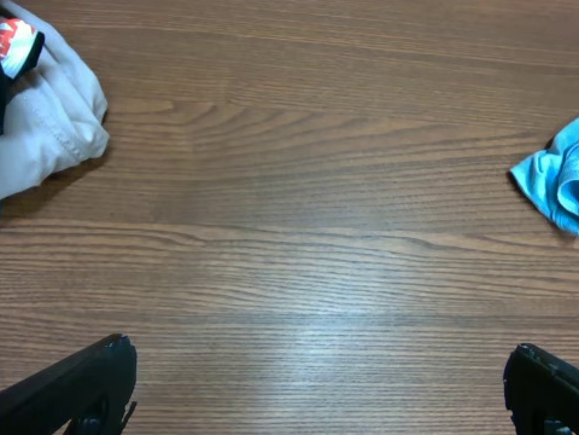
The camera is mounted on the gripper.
**Please indicate whether the beige cloth seen at <54, 134> is to the left or right of the robot's gripper in the image.**
left

**If we drive the gripper forward 410mm, do the fingertips stop short of the point where they'd be even with the beige cloth seen at <54, 134>? (Y/N)**
N

